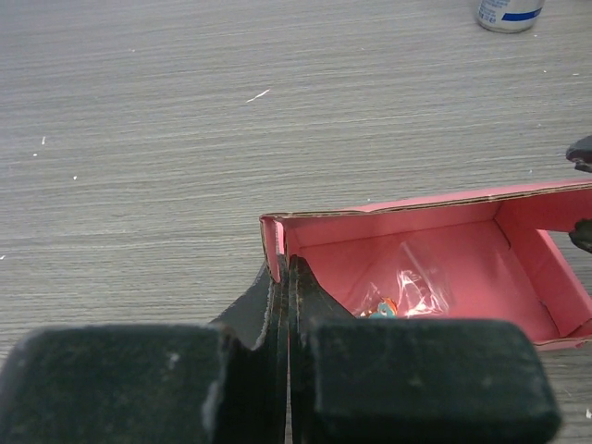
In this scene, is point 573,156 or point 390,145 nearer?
point 573,156

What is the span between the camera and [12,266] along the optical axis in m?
0.228

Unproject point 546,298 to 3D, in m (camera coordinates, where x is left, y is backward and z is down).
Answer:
(-0.118, -0.171, 0.035)

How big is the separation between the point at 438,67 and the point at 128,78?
290mm

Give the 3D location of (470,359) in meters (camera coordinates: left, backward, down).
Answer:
(-0.016, -0.032, 0.012)

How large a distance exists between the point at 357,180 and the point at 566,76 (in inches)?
7.84

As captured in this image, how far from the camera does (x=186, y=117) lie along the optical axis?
0.997ft

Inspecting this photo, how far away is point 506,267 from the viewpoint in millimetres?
187

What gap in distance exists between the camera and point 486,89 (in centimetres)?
28.5

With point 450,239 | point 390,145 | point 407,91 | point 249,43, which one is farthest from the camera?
point 249,43

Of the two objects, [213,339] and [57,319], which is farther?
[57,319]

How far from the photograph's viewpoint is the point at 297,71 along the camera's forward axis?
12.88 inches

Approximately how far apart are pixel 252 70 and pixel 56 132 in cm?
18.0

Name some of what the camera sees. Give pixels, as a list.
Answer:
- small clear packet (407,287)

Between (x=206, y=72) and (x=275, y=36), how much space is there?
0.278ft

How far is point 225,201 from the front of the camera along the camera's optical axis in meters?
0.243

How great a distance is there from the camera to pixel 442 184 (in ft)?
0.759

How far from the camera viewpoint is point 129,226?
0.238 meters
